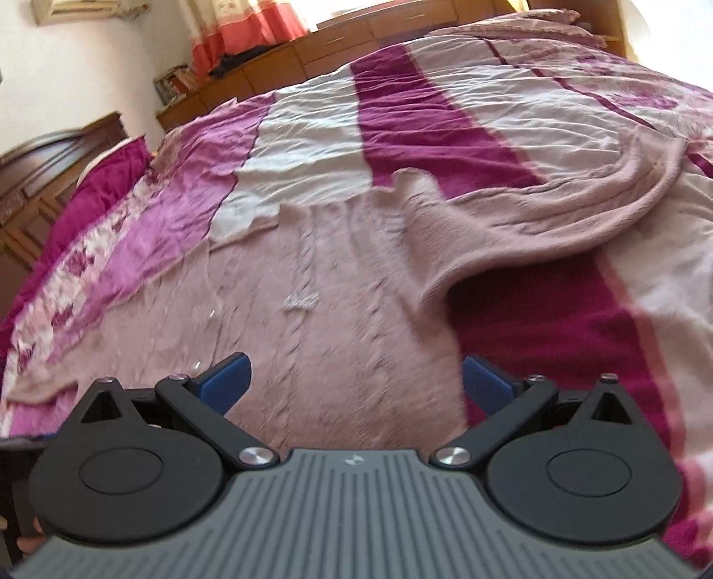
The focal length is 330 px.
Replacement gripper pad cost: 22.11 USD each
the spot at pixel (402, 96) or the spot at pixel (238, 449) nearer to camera Out of the spot at pixel (402, 96) and the spot at pixel (238, 449), closest to the camera is the spot at pixel (238, 449).
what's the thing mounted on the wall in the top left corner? It looks like a white air conditioner unit.
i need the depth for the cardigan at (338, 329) Seen from the camera, the cardigan at (338, 329) lies at a depth of 23.8 cm.
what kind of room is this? a bedroom
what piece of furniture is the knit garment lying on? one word Bed
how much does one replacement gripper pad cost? 22.11 USD
